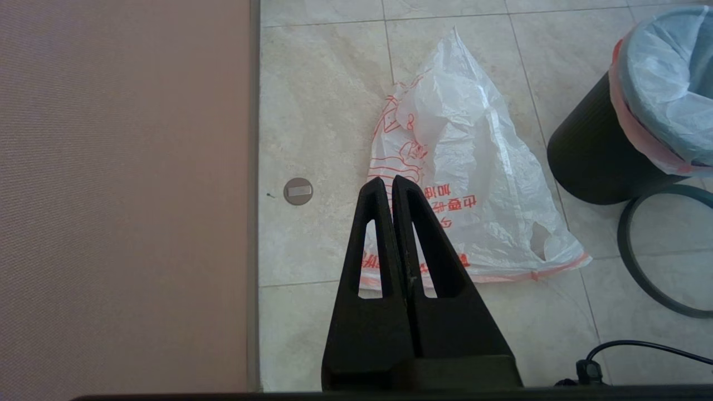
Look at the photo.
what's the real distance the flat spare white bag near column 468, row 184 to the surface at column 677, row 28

It's about 390 mm.

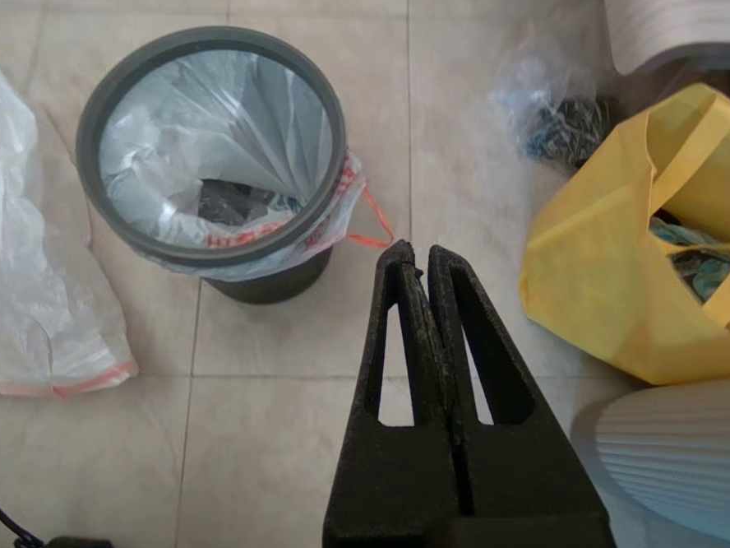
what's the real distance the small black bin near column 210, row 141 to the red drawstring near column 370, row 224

It's about 299 mm.

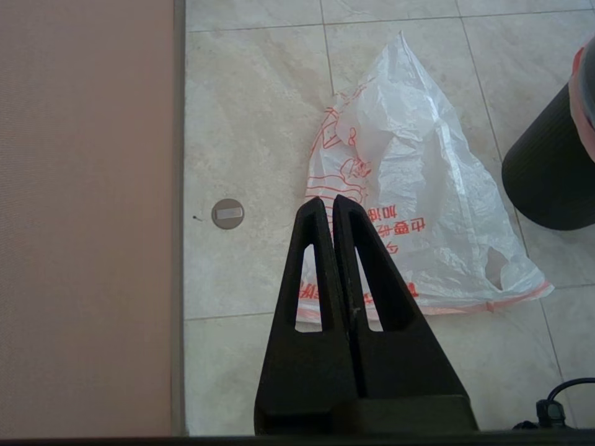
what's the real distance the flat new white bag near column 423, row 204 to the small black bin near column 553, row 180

It's about 236 mm.

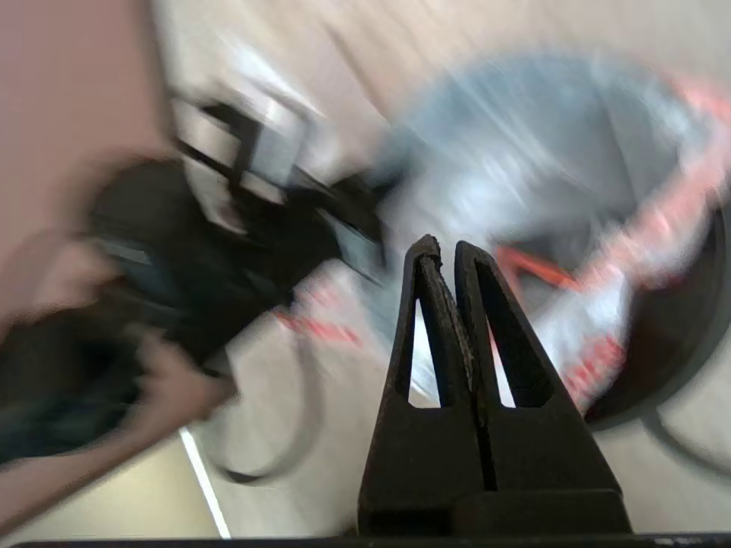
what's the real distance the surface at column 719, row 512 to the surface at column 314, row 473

It's about 655 mm.

